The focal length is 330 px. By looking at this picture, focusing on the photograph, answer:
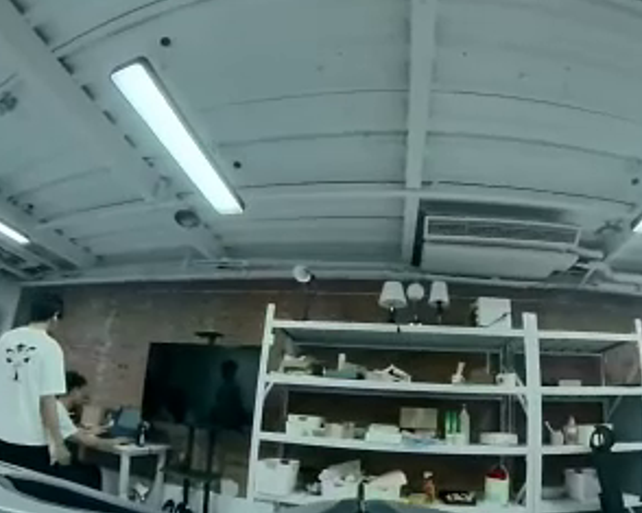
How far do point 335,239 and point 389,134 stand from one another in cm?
138.3

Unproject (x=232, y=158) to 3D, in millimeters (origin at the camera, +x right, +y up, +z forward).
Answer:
(-649, 734, 2472)

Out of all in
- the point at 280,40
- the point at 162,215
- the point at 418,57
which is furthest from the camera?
the point at 162,215

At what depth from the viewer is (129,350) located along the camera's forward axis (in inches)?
136.12

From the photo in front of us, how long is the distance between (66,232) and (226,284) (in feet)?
7.05

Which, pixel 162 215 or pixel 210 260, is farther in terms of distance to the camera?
pixel 210 260

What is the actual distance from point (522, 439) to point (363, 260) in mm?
2359

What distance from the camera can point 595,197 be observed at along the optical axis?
2.12 metres

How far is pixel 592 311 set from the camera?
8.363 ft

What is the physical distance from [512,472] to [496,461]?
15.7cm

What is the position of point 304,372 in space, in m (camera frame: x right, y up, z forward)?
(-0.135, -0.858, 2.363)

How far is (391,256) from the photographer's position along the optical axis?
3.44 metres

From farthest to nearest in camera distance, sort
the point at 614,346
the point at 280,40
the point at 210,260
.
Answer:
the point at 210,260 > the point at 614,346 > the point at 280,40

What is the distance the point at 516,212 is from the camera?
248.4 cm

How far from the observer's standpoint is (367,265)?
3149mm

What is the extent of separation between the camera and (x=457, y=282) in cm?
293.4

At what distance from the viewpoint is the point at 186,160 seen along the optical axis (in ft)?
6.50

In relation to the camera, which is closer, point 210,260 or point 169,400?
point 169,400

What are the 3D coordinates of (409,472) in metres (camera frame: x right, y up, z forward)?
(0.700, -1.727, 2.204)

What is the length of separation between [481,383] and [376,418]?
3.159 feet

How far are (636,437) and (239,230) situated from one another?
155.88 inches

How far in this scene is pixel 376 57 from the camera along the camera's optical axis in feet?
5.45
